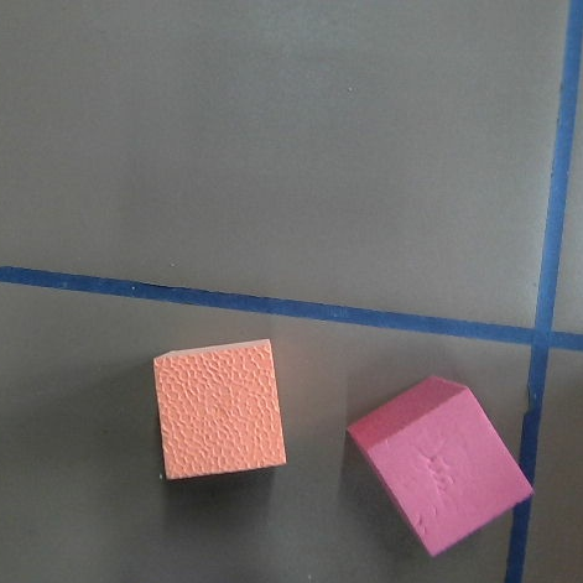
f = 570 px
Estimate depth: the block at (449, 473). [m] Return JSON.

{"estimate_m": 0.280}

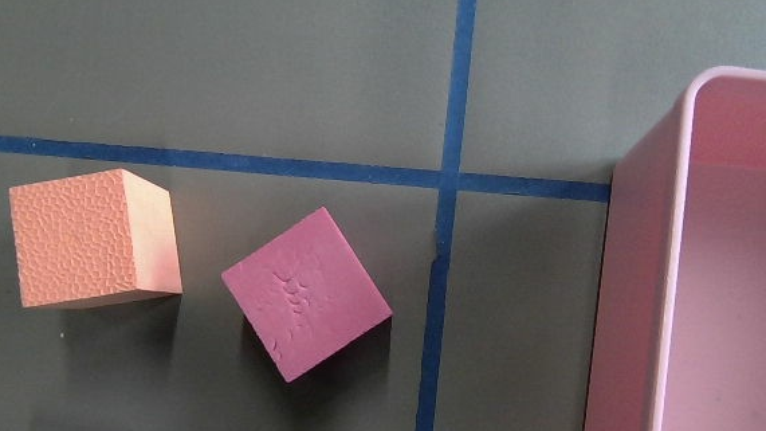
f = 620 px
Estimate depth: the magenta cube at (305, 292). [m] Return JSON.

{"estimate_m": 0.294}

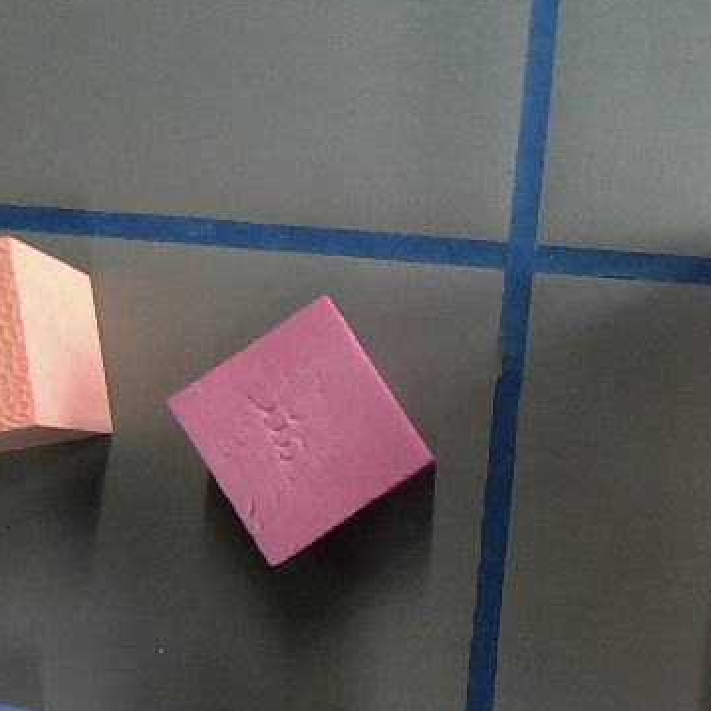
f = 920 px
Estimate depth: the magenta cube at (298, 427). [m] Return JSON.

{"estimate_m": 0.282}

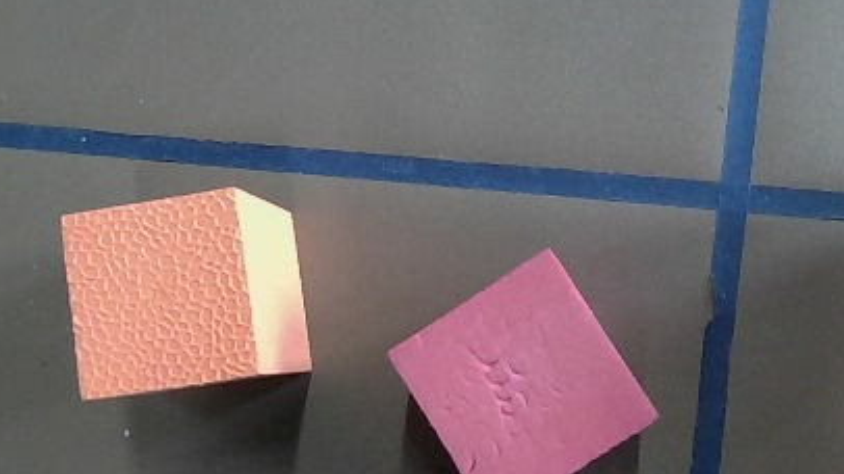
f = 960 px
Estimate depth: the orange cube. [m] Return JSON.

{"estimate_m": 0.302}

